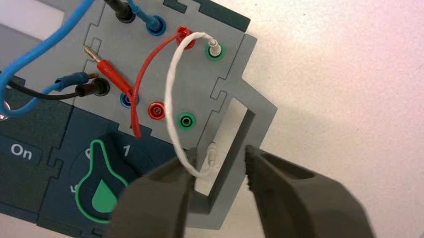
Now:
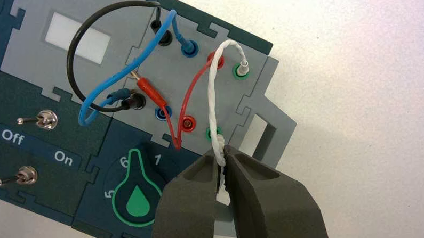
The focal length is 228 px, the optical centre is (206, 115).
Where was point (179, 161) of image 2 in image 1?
[150, 152]
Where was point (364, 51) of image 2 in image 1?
[353, 29]
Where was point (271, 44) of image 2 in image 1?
[248, 20]
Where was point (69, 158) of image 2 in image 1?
[27, 152]
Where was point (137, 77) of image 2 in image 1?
[98, 59]
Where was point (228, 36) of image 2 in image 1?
[199, 11]
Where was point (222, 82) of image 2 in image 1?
[192, 64]
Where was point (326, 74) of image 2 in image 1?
[313, 54]
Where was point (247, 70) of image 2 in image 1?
[219, 50]
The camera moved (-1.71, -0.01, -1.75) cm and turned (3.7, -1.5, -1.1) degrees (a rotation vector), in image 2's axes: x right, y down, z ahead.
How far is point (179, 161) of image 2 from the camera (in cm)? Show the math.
In image 1: (150, 152)
Lens distortion: small
Corrected for the turn = (150, 152) rotated by (-3.7, 1.5, 1.1) degrees = (155, 166)
Shift in x = 155 - 179 = -24 px
Pixels from centre = 155 - 206 = -51 px
Depth = (focal length * move right - pixels from centre * move ahead) / shift = (228 * (-1.71) - (-51) * (-1.75)) / (-24) = (-389.88 - 89.25) / (-24) = -479.13 / (-24) = 20.0 cm
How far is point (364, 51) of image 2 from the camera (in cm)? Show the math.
In image 1: (353, 29)
Lens distortion: small
Corrected for the turn = (353, 29) rotated by (-3.7, 1.5, 1.1) degrees = (360, 47)
Shift in x = 360 - 364 = -4 px, too small to triangulate
Depth: about 26.7 cm
